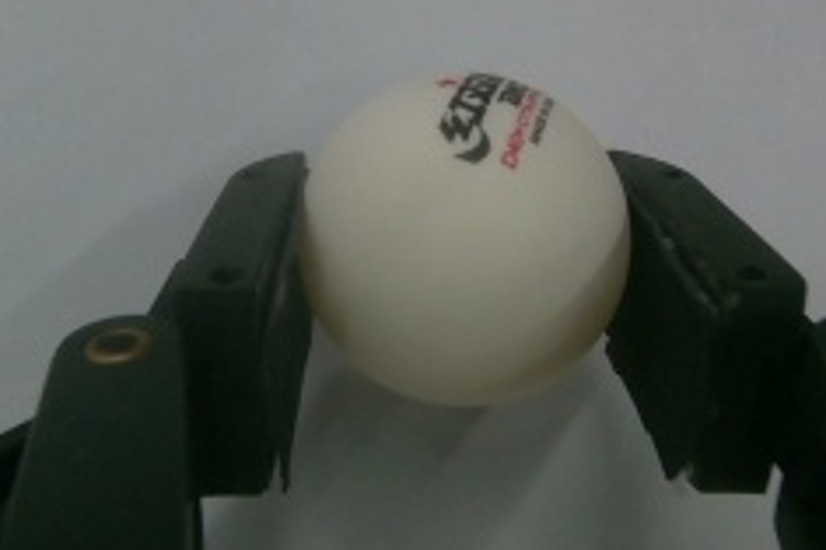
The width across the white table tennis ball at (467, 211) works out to 3.2 cm.
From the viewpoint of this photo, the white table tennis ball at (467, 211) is 6.6 cm away.
